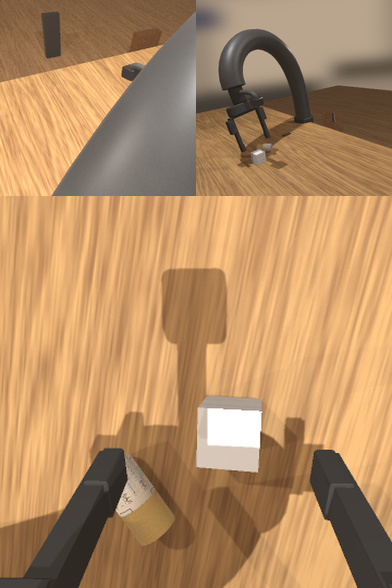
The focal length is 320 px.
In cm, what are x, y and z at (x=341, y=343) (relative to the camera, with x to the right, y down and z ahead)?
(8.3, -2.7, 17.5)

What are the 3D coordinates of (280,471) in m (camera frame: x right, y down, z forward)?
(0.053, 0.049, 0.195)

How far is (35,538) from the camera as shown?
23.8cm

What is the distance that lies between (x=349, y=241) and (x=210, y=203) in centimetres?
7.8

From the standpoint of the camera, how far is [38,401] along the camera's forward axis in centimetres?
21.8

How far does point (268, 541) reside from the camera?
205mm

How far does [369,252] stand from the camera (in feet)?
0.54

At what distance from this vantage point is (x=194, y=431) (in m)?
0.20

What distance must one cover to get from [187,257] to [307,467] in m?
0.14

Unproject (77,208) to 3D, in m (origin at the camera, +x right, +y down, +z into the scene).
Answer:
(-0.069, -0.108, 0.190)

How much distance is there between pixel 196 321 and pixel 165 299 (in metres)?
0.02

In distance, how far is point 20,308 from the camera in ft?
0.69

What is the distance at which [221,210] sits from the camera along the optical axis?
17.5cm

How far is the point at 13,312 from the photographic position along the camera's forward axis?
21.0cm

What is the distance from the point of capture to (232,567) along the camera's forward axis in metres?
0.21
